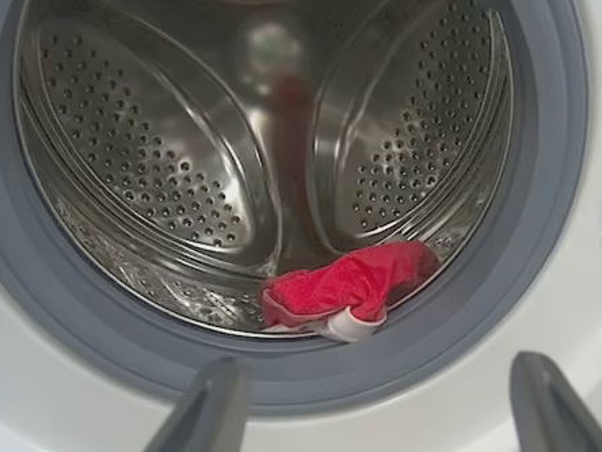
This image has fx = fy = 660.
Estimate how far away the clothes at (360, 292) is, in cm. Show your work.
Real size: about 13.5 cm
Edge pixels: (267, 324), (438, 267)
Size in pixels = sqrt((438 - 267)^2 + (324 - 267)^2) = 180 px
Distance from the camera = focal length * real size / size in pixels = 660 * 13.5 / 180 = 49.5 cm
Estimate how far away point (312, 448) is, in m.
0.45
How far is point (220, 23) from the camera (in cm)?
64.2
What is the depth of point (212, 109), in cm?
68.4
